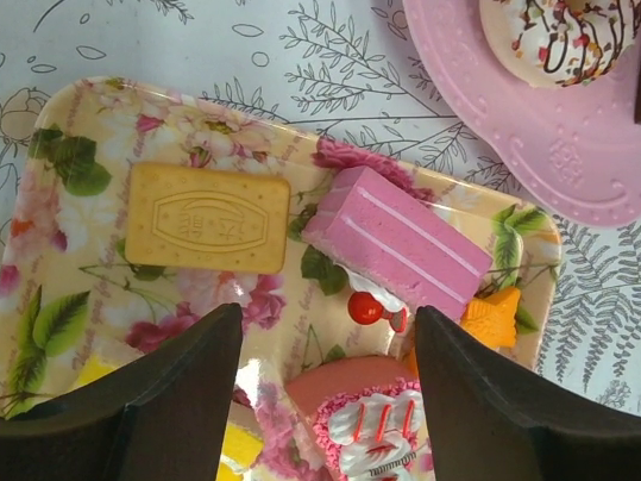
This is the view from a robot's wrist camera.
From where the picture was taken, pixel column 552, row 141 is about 231 millimeters away.
Straight-line distance, the tray @ column 68, row 281 to pixel column 552, row 141: 210 millimeters.
The estimated depth of the tray @ column 68, row 281 from the camera is 180 millimeters.
The camera sees pixel column 310, row 370 at a depth of 205 millimeters.
Of the two, pixel column 594, row 273 and pixel column 164, row 457, the one nearest the camera is pixel column 164, row 457.
Relative to the camera, pixel column 161, row 331 sits at a depth of 189 millimeters.
Pixel column 237, row 49 has a depth from the camera of 193 millimeters.
The direct distance between pixel column 161, row 331 and pixel column 164, row 457 works out to 109 millimeters.
